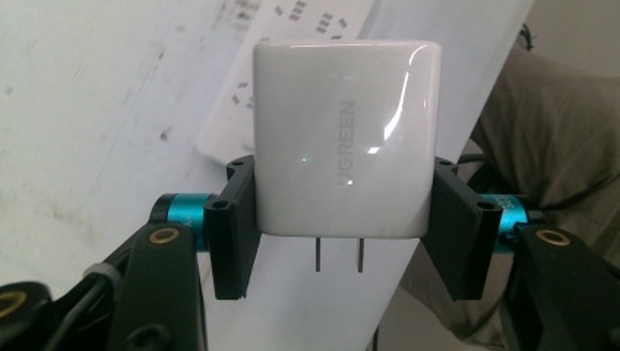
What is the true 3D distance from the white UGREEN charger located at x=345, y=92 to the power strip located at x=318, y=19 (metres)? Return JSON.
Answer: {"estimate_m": 0.21}
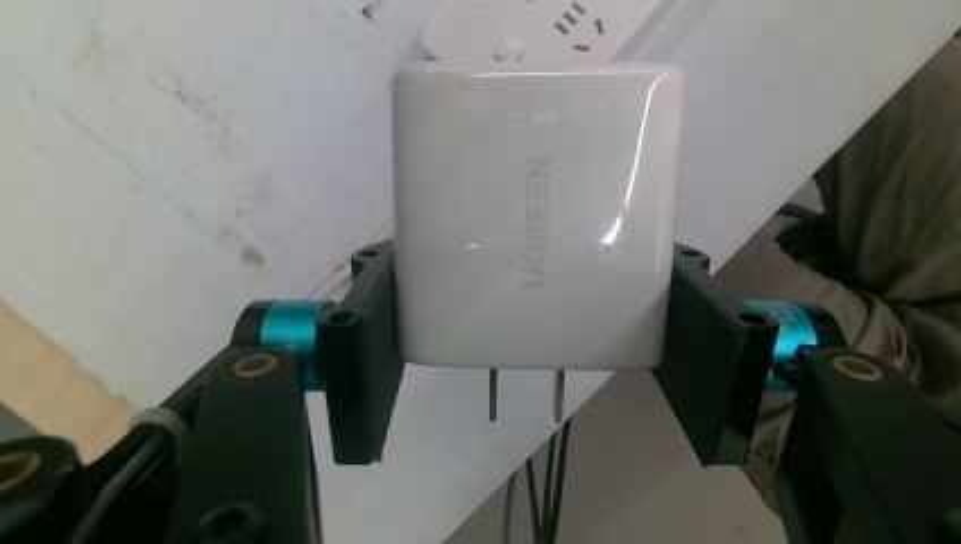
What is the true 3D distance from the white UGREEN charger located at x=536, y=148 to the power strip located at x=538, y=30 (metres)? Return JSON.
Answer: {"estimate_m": 0.19}
